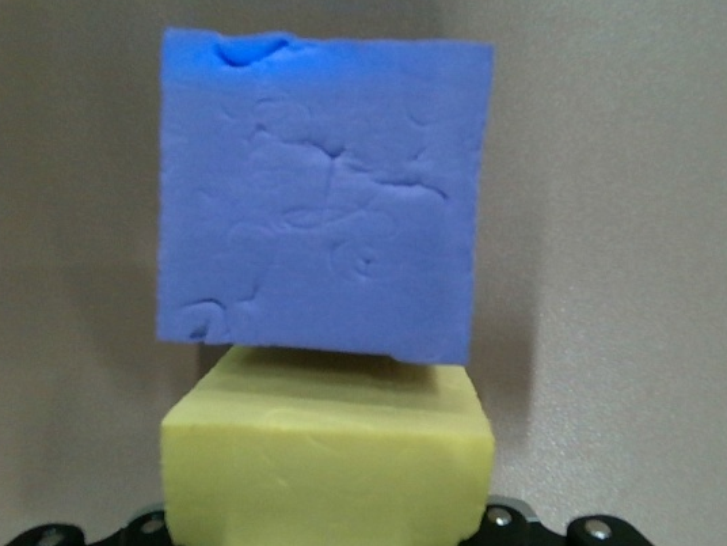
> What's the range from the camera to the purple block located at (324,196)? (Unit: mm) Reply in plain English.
About 96 mm from the camera.
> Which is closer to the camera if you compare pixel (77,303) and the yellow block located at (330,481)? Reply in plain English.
The closer one is the yellow block located at (330,481).
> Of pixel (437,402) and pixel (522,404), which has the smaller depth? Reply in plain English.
Should be pixel (437,402).
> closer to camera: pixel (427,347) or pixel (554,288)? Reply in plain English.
pixel (427,347)
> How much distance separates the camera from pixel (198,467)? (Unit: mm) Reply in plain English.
101 mm or so.
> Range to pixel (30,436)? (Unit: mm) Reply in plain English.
176 mm or so.
